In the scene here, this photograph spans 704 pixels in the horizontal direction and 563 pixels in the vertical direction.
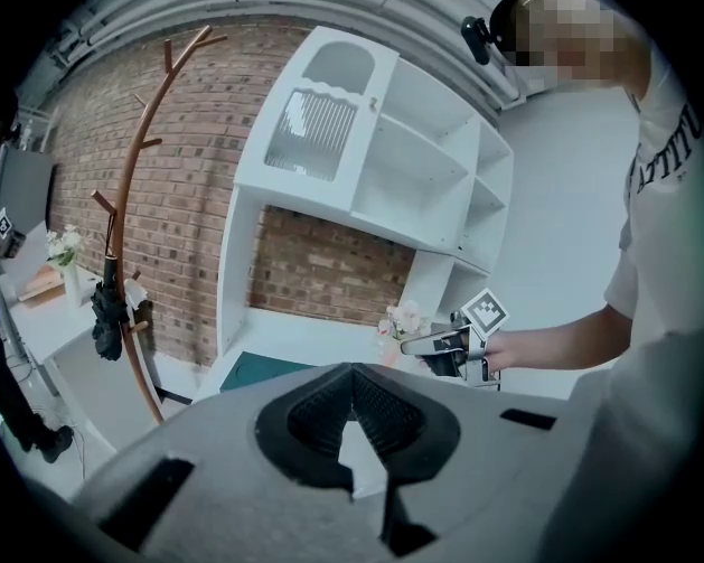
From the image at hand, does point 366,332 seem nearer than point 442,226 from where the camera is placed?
No

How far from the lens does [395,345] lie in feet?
2.131

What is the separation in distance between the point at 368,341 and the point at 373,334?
0.142 feet

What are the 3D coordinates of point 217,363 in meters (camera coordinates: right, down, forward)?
(-0.412, 0.252, 0.408)

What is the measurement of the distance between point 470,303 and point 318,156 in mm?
466

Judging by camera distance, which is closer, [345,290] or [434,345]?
[434,345]

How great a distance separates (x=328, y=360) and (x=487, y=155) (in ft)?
4.096

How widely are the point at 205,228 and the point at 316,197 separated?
0.579 metres

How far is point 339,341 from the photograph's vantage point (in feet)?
2.377

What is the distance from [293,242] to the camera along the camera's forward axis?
27.29 inches

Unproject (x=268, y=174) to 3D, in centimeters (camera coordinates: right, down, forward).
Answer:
(-19.6, -25.4, 33.5)

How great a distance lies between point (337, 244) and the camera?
29.35 inches

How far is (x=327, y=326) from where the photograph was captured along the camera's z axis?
29.45 inches

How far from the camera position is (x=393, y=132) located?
1.403 feet

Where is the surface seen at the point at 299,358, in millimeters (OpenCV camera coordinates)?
(-189, 280, 565)

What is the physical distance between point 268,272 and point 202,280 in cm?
32.5

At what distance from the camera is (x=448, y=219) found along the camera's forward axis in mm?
582

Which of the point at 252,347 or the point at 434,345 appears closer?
the point at 434,345

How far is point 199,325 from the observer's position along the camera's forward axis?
65.9 cm

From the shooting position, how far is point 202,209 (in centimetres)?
54.9

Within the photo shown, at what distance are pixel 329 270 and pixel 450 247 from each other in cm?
50.8

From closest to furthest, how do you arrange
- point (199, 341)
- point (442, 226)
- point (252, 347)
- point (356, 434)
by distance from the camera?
point (356, 434)
point (252, 347)
point (442, 226)
point (199, 341)

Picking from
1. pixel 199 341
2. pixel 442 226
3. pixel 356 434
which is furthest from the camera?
pixel 199 341
